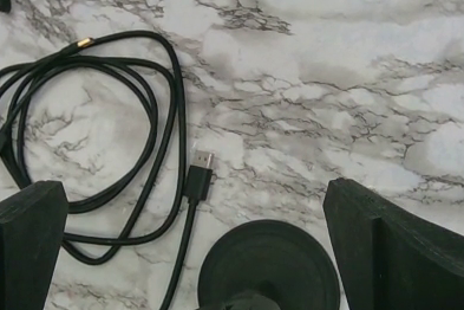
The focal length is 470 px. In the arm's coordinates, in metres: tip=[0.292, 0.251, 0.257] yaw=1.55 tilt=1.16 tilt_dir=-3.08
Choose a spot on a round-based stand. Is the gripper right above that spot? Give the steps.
Round-based stand: at (272, 258)
Where the gripper would land: (263, 233)
Error right in the image ≈ 0.006 m
Error up in the image ≈ -0.019 m
Image right, in the arm's axes = (cos(yaw), sin(yaw)) = (cos(1.55), sin(1.55)) = (0.021, 1.000)
Image up, in the arm's axes = (-sin(yaw), cos(yaw)) = (-1.000, 0.021)
Move = error right · image right + error up · image up = 0.006 · (0.021, 1.000) + (-0.019) · (-1.000, 0.021) = (0.019, 0.006) m
New position = tip + move = (0.292, 0.251) + (0.019, 0.006) = (0.311, 0.257) m
Length of the move = √(0.019² + 0.006²) = 0.01992 m
Lined up (within 0.02 m)? 0.01992 < 0.02, so yes
